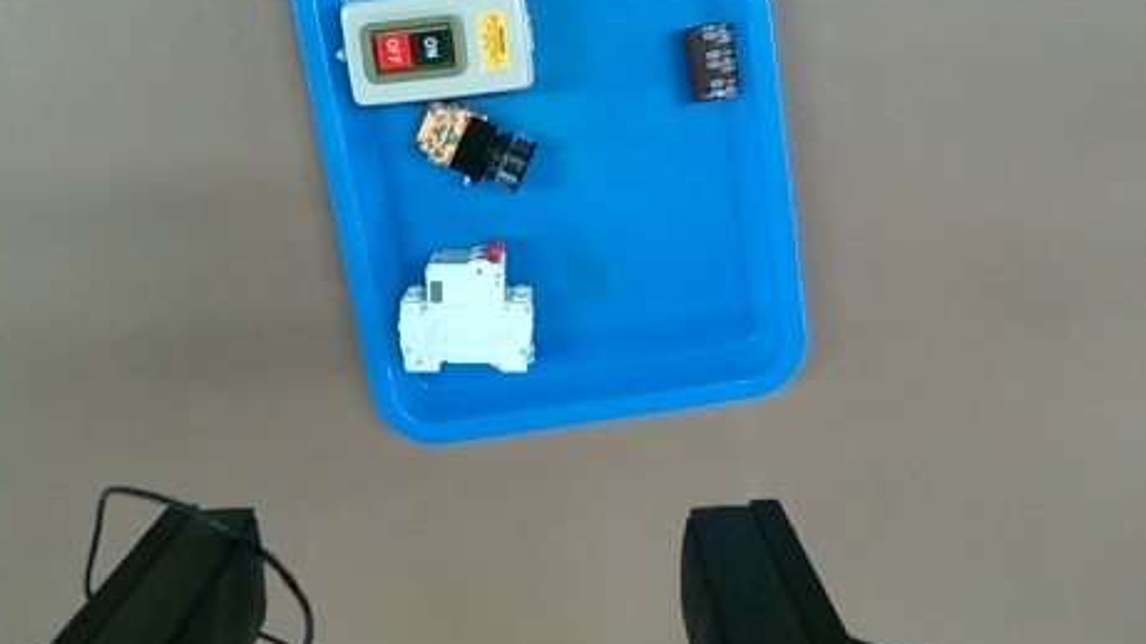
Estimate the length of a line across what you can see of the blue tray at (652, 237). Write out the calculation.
Real size ≈ 26.0 cm
Opposite edges: (329, 176), (778, 103)
Apparent size = √((778 − 329)² + (176 − 103)²) = 455 px
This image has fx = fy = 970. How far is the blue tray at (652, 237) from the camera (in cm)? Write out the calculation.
Distance = focal length × real size / apparent size = 970 × 26.0 / 455 = 55.4 cm
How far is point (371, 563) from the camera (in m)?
0.639
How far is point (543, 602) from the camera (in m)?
0.644
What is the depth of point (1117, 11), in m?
0.558
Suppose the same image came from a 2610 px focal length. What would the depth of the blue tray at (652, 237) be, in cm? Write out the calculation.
Distance = focal length × real size / apparent size = 2610 × 26.0 / 455 = 149.1 cm
